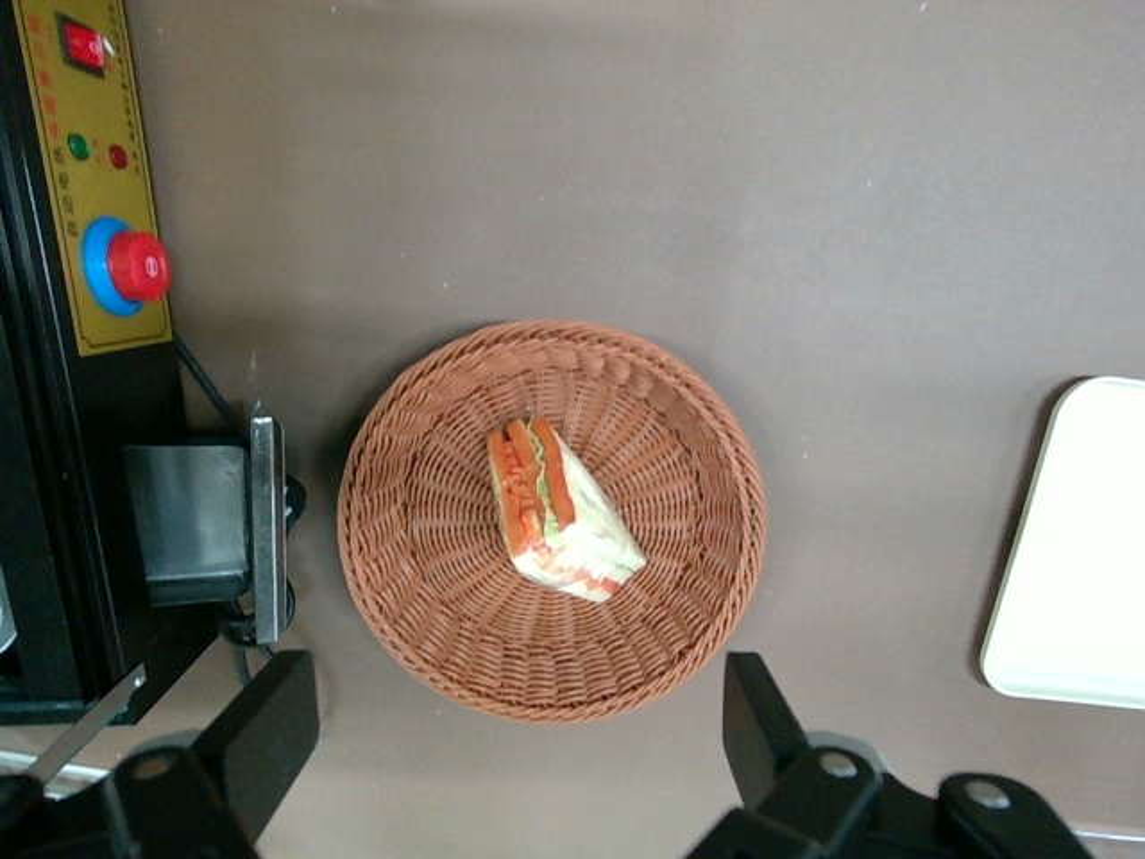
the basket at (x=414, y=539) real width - 29 cm.
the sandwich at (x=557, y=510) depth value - 41 cm.
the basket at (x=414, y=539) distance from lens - 52 cm.
